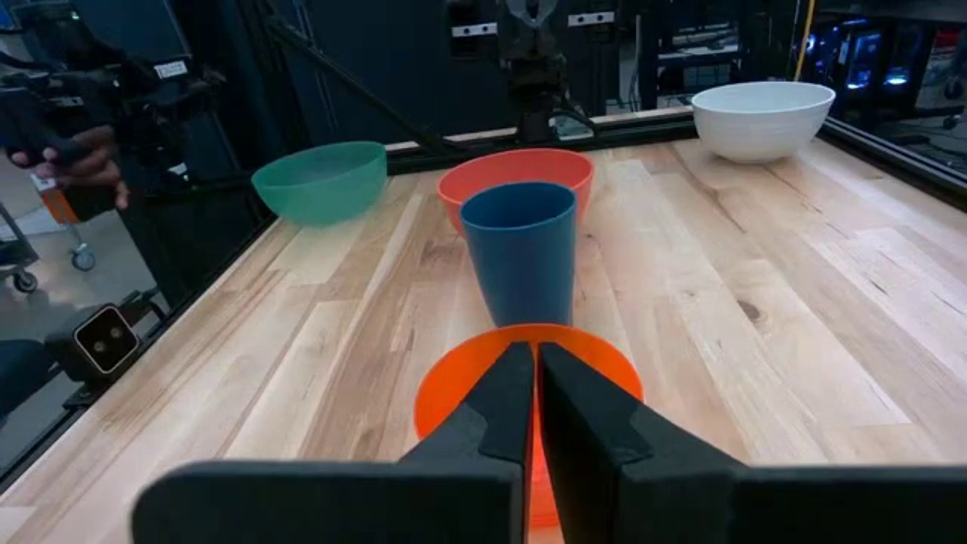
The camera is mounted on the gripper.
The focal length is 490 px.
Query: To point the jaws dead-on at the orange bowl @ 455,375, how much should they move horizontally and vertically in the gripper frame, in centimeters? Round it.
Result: It's 3 cm to the left and 10 cm down.
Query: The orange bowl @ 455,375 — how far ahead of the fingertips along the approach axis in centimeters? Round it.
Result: Something like 16 cm.
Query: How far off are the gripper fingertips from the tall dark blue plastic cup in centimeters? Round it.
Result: About 19 cm.
